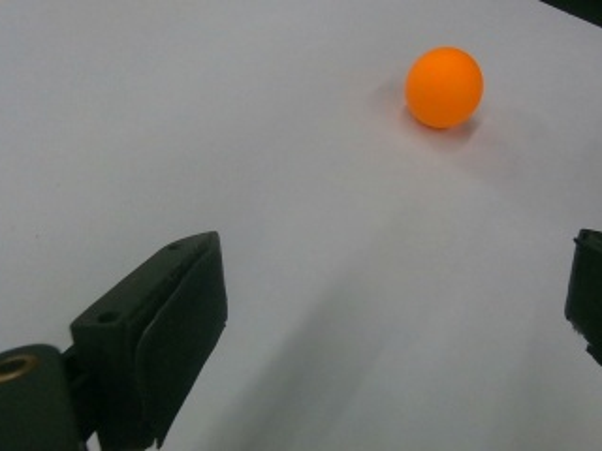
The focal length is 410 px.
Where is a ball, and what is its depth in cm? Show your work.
Position in the image: (444, 89)
Edge pixels: (437, 128), (450, 48)
Span in the image = √((450 - 437)² + (128 - 48)²) = 81 px
Physical span ≈ 3.9 cm
Depth = focal length · physical span / span in the image = 410 · 3.9 / 81 = 19.7 cm
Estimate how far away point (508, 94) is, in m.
0.251
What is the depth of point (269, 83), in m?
0.224
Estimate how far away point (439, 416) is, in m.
0.139
